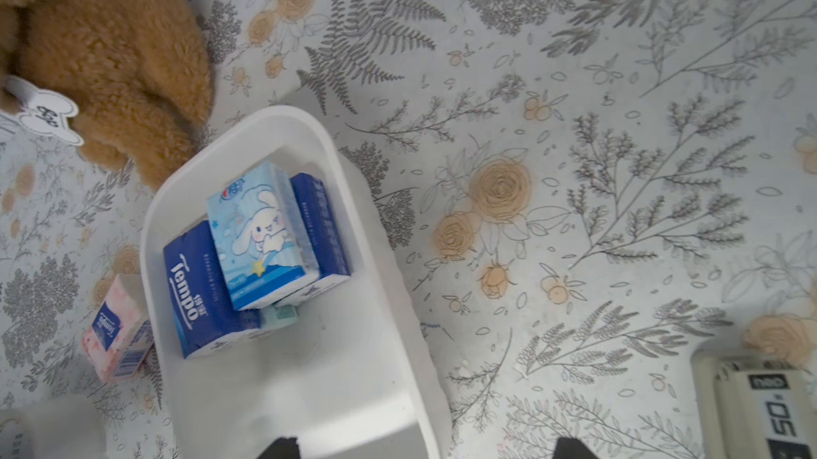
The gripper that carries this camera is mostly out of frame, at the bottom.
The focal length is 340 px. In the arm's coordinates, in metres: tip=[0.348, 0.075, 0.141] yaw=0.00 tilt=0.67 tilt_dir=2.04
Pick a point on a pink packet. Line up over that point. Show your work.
Pink packet: pixel (117, 327)
Where the gripper would land: (495, 374)
Gap right in the image ≈ -0.314 m
Gap up in the image ≈ 0.022 m
Image right, in the arm's axes = (cos(yaw), sin(yaw)) = (cos(0.00), sin(0.00)) = (1.000, 0.000)
Image up, in the arm's axes = (-sin(yaw), cos(yaw)) = (0.000, 1.000)
Move = gap right * image right + gap up * image up = -0.314 * (1.000, 0.000) + 0.022 * (0.000, 1.000) = (-0.314, 0.022) m
Goal = tip + move = (0.348, 0.075) + (-0.314, 0.022) = (0.034, 0.097) m
Distance to move = sqrt((-0.314)^2 + 0.022^2) = 0.315 m
Lined up before moving (within 0.02 m)? 0.315 >= 0.02, so no
